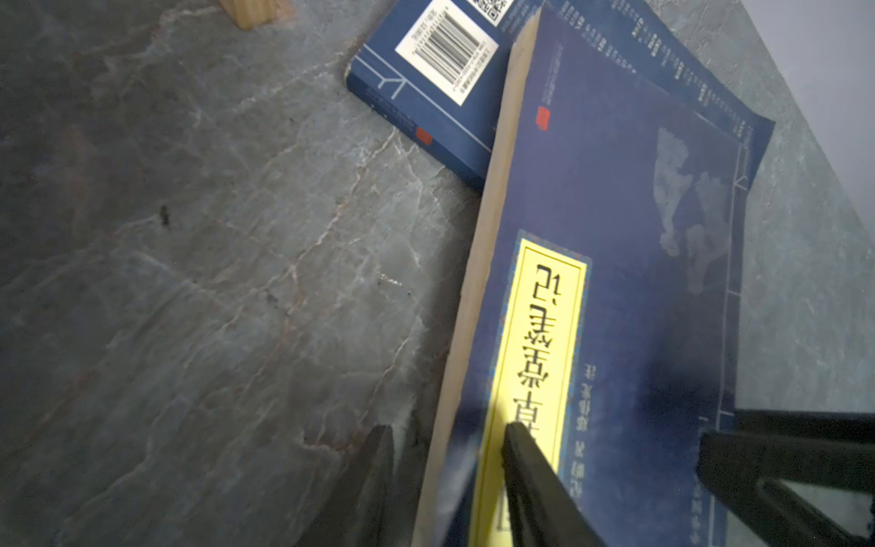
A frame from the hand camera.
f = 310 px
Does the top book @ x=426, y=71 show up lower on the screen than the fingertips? No
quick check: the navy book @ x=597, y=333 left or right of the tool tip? Right
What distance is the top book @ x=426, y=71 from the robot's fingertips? 4.8 in
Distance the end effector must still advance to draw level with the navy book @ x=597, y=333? 1.1 in
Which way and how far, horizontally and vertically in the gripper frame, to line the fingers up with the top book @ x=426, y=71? Left: 0.2 in, then up: 3.9 in
